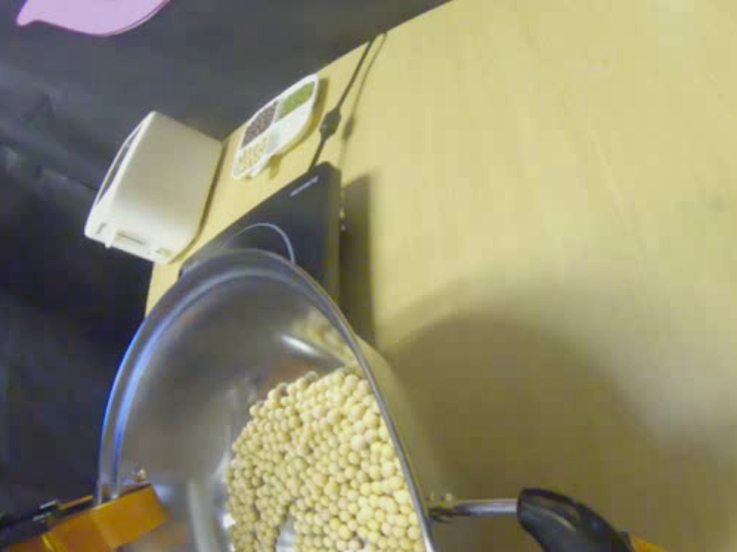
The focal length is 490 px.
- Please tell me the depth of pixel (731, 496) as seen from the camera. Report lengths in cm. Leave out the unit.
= 16.5
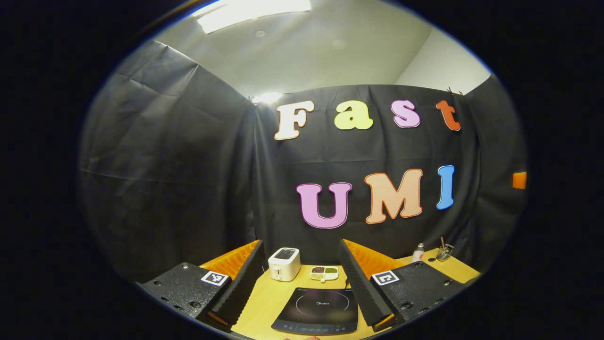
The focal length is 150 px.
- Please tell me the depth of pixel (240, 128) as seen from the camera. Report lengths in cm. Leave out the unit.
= 85.3
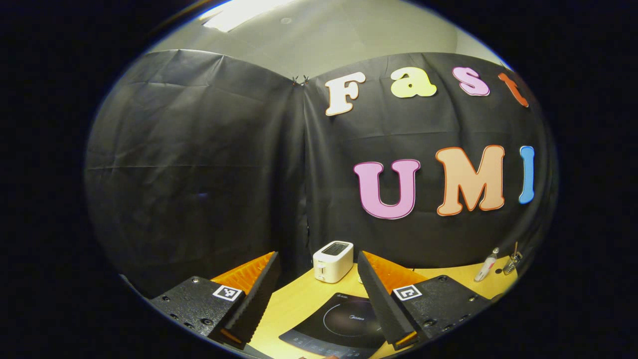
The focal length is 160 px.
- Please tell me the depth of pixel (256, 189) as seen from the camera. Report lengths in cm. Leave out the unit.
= 62.6
